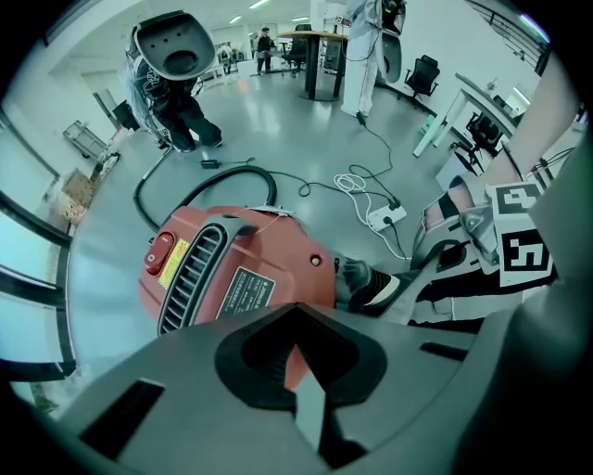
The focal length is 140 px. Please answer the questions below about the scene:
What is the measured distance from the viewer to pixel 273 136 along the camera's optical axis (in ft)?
2.92

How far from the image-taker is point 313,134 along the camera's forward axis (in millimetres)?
903

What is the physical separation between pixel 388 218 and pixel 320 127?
2.903 ft

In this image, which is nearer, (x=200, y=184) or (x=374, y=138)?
(x=200, y=184)

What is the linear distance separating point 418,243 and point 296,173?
71.5cm

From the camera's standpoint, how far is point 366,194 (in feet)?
2.31

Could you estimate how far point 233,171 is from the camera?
2.406ft

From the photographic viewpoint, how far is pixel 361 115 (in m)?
1.01

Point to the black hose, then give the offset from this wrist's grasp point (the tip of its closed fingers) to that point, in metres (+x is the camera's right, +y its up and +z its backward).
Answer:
[232,173], offset (-0.374, 0.421, -0.626)

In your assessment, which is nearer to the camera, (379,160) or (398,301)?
(398,301)

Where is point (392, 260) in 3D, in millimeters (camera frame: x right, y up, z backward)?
(451, -111, -573)

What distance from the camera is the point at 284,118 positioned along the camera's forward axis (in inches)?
39.71

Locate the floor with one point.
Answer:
(305,139)

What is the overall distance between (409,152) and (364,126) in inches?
17.70

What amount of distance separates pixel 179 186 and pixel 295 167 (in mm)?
766

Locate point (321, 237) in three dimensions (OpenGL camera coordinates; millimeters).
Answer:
(118, -3, -616)

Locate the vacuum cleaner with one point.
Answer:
[244,274]

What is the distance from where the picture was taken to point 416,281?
136 mm

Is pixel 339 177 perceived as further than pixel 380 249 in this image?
Yes

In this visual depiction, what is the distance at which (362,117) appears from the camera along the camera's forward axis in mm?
1013
